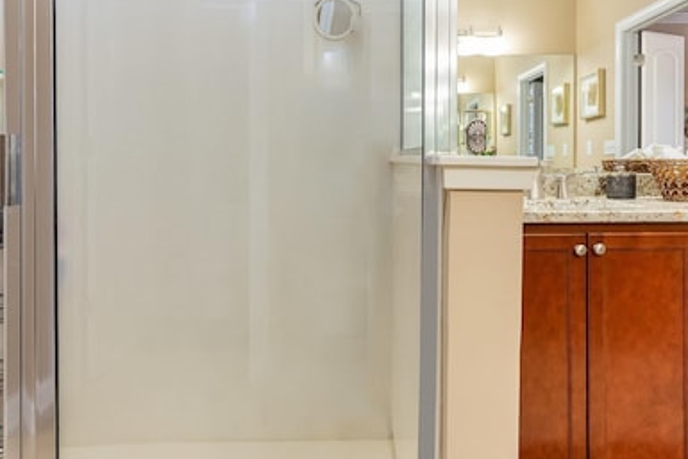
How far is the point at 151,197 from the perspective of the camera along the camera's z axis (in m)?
1.86

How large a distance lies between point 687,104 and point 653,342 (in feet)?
3.31

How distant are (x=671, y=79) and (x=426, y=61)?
1116 millimetres

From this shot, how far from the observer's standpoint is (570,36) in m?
1.91

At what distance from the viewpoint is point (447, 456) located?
3.63 ft

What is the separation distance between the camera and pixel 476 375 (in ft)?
3.58

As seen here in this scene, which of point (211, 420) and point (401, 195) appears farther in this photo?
point (211, 420)

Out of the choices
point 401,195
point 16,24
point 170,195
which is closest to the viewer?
point 16,24

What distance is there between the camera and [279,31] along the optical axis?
1757 mm

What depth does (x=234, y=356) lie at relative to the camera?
1897 millimetres

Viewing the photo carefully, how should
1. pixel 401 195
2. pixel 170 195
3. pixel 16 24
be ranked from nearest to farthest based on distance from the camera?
pixel 16 24, pixel 401 195, pixel 170 195

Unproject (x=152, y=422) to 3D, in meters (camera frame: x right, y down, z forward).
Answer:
(-0.62, 0.63, 1.90)

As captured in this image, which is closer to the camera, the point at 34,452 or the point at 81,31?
the point at 34,452

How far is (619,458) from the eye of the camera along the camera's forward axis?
4.87 feet

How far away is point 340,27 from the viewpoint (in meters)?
1.74

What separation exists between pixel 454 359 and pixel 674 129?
146 cm

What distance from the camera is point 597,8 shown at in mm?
1875

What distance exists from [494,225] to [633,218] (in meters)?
0.60

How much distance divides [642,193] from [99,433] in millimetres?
2017

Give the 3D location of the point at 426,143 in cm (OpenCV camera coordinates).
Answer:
(20, -21, 125)

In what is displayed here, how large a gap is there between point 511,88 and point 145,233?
1397 mm

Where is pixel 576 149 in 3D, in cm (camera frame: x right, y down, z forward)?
(88, -30, 194)

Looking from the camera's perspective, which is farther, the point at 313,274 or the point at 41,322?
the point at 313,274
